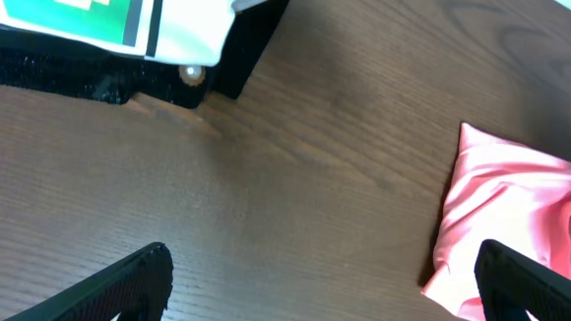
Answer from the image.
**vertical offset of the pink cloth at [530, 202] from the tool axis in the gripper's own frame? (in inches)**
Move 6.2 inches down.

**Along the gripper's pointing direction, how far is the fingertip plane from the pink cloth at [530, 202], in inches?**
Approx. 9.5 inches.

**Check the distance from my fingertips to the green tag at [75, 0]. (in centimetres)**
The green tag at [75, 0] is 21.3 centimetres away.

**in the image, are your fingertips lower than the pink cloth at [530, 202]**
Yes.

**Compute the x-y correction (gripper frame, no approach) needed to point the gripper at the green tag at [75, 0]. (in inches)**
It's 5.8 inches to the left and 2.6 inches up in the gripper's frame.

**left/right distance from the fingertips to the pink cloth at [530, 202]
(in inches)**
Roughly 10.0 inches to the right.

